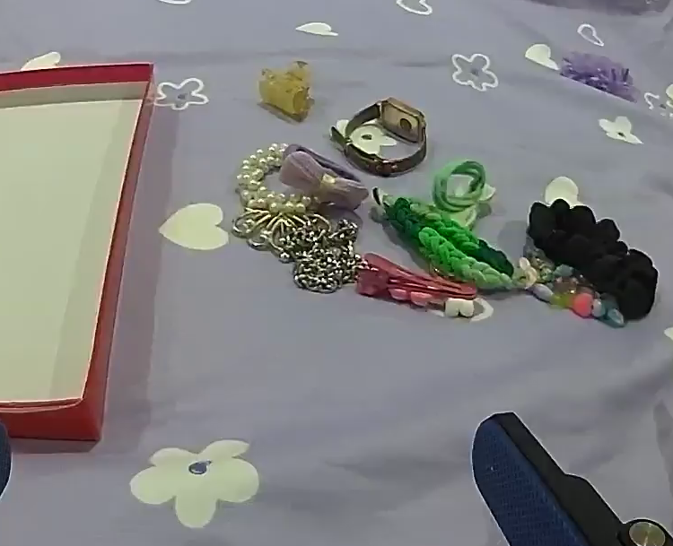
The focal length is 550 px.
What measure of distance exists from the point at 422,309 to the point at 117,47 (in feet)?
1.130

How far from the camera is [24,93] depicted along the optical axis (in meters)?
0.357

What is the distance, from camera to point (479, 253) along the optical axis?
0.947 ft

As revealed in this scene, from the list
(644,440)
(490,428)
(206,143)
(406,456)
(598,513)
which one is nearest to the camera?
(598,513)

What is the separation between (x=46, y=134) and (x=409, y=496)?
32.7 cm

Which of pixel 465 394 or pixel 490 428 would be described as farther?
pixel 465 394

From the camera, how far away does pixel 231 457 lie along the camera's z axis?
0.585ft

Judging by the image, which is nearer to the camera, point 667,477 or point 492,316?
point 667,477

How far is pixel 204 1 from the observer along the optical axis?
463 millimetres

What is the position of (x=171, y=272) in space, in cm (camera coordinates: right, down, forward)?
(-8.0, 0.0, 26.2)

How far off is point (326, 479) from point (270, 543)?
2.9 centimetres

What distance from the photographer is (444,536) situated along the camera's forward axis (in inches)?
6.78

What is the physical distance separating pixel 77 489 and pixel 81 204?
18.2 centimetres

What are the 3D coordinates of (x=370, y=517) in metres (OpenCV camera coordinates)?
(0.013, 0.081, 0.173)

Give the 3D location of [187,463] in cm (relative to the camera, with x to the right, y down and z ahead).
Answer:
(-4.9, 6.6, 17.6)

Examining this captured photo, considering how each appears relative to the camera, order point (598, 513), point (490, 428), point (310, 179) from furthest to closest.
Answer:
point (310, 179) > point (490, 428) > point (598, 513)

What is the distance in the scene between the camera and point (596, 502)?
0.263 feet

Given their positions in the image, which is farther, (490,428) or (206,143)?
(206,143)

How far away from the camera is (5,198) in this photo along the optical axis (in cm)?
28.8

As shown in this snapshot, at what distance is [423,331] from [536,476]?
16.5 centimetres

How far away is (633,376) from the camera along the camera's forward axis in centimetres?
22.4

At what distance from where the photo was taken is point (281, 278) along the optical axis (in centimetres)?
27.0

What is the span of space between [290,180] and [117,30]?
0.270 meters
